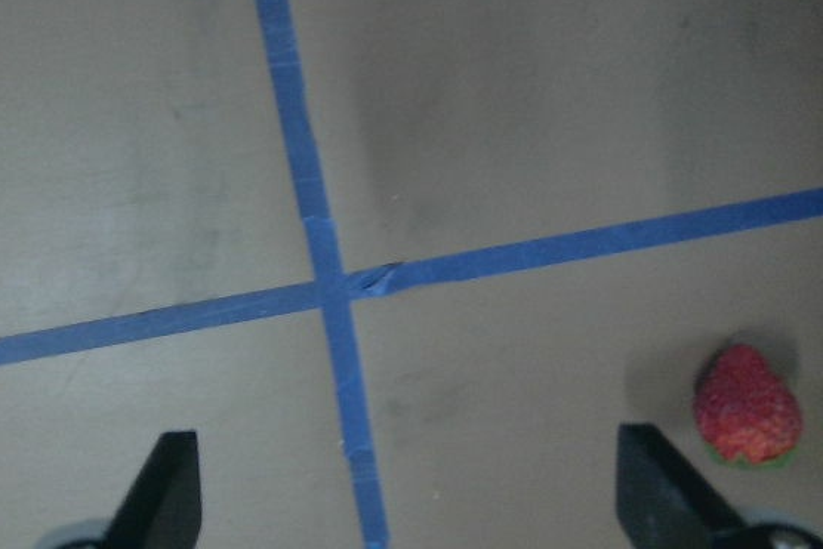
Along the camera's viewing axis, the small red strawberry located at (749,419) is 220 mm out.
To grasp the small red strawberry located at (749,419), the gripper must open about 32 mm.
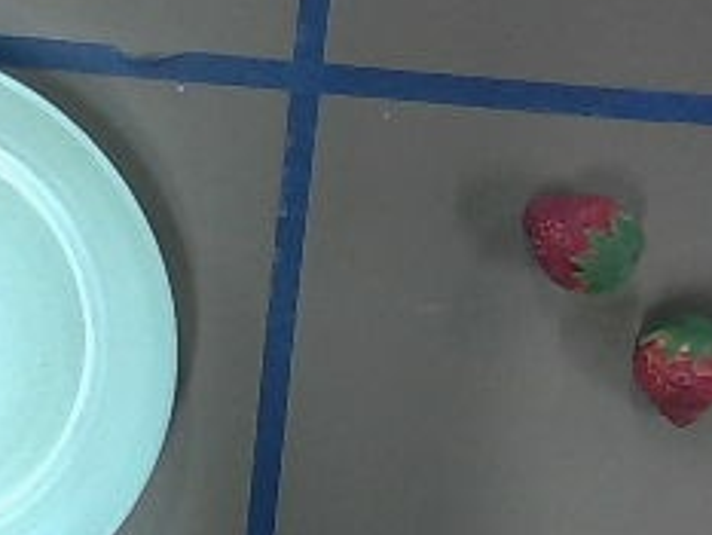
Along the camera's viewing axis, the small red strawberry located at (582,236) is 456 mm out.
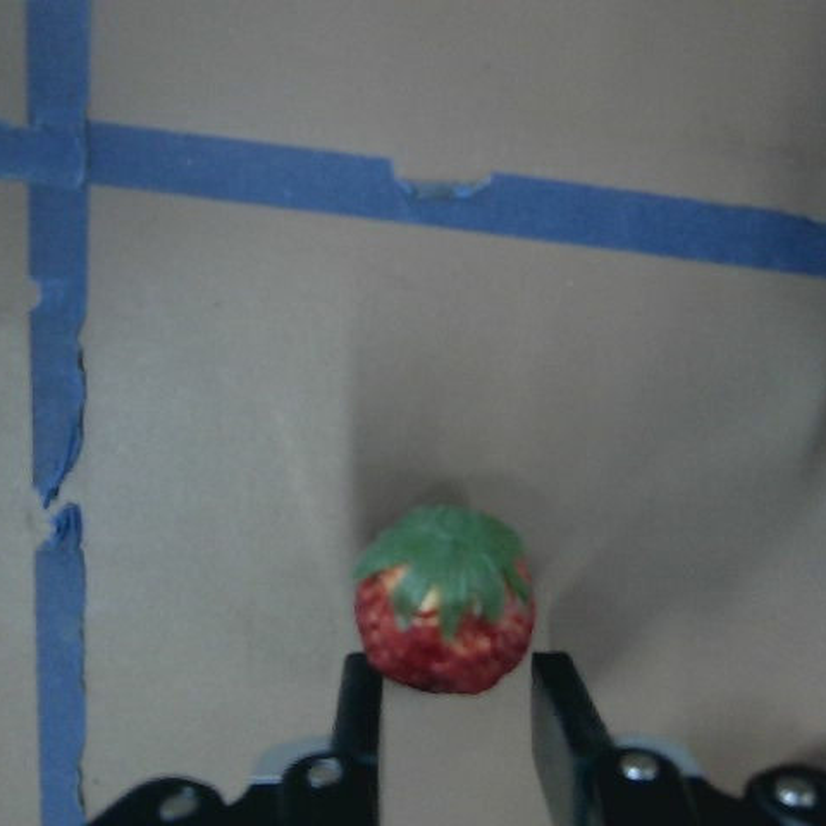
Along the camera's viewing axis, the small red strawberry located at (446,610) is 138 mm out.
